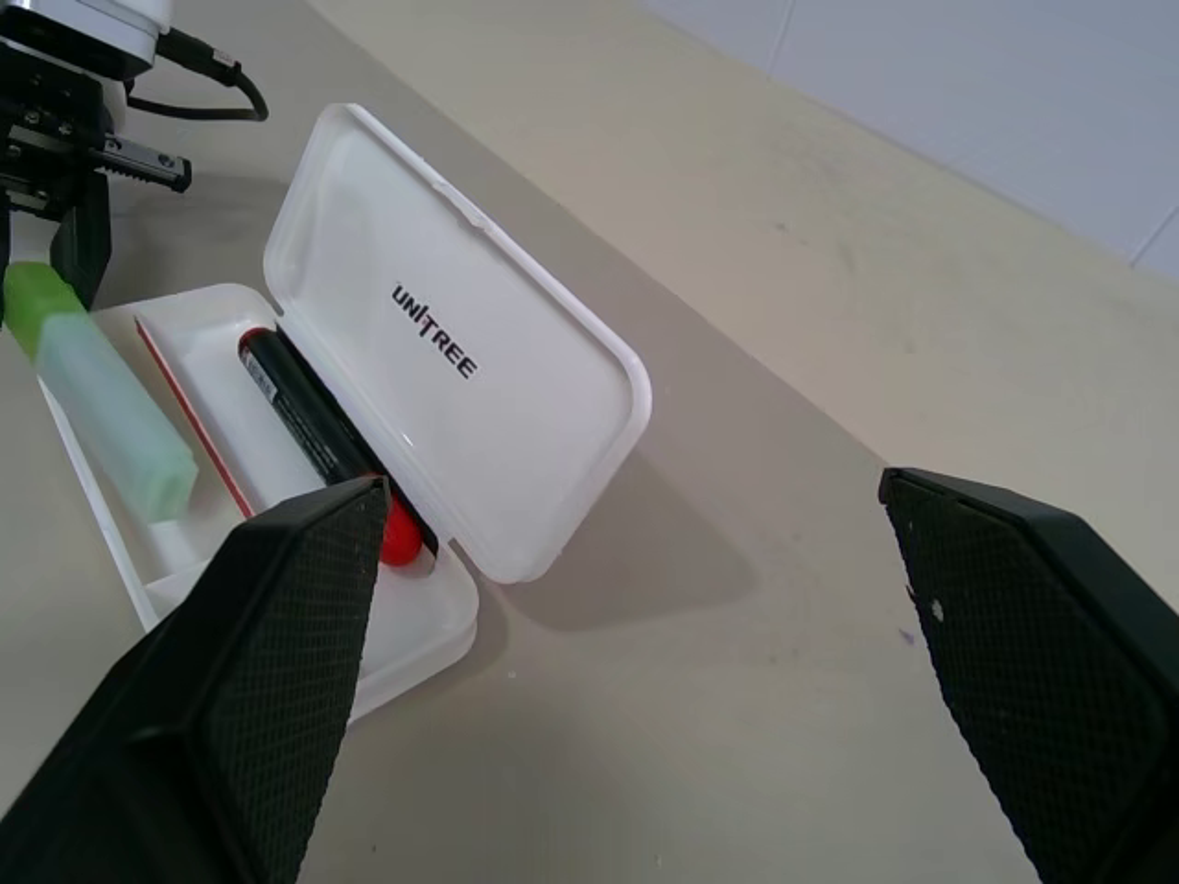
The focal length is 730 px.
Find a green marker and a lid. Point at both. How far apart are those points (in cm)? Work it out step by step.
Green marker: at (124, 431), depth ≈ 23.9 cm
Lid: at (501, 404), depth ≈ 25.0 cm
Gap in the image plane ≈ 12.5 cm
Depth gap = 25.0 − 23.9 = 1.1 cm
Distance = √(gap in the image plane² + depth gap²) = √(12.5² + 1.1²) = 12.5 cm
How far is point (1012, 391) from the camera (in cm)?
44.2
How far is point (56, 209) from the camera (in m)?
0.29
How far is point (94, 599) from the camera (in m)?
0.23
